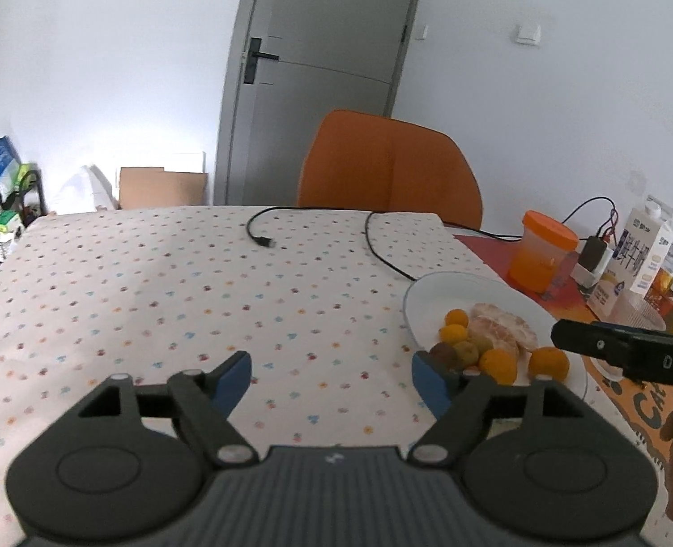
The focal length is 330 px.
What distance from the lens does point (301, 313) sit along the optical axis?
12.31 inches

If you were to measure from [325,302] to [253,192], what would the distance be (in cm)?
146.9

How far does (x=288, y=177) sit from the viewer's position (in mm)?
1687

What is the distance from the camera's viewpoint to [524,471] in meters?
0.048

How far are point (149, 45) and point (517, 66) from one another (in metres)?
1.542

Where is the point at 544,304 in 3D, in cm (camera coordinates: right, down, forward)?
(32.1, 4.6, 44.1)

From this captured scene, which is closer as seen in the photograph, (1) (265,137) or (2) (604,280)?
(2) (604,280)

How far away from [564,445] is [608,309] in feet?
1.805

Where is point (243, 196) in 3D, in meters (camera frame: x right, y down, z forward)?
(-0.483, -0.401, 1.660)

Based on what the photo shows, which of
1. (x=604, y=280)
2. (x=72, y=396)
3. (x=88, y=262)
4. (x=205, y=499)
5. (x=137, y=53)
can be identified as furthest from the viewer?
(x=137, y=53)

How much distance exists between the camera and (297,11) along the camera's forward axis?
3.958 ft

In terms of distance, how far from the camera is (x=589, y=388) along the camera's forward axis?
0.284 m

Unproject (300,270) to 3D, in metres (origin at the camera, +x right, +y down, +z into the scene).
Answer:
(-0.040, -0.004, 0.373)

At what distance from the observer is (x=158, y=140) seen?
53.39 inches

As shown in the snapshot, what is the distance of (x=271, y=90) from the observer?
1.402m

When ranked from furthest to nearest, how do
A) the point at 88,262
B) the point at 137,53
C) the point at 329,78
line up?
the point at 329,78
the point at 137,53
the point at 88,262

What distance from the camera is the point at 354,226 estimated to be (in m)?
0.512

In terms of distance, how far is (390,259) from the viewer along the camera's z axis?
43.5 centimetres

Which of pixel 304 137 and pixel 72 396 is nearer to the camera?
pixel 72 396

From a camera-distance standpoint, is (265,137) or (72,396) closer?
(72,396)

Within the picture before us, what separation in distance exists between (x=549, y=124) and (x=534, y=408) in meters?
1.085

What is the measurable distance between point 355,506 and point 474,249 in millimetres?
567

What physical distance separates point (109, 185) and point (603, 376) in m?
1.881
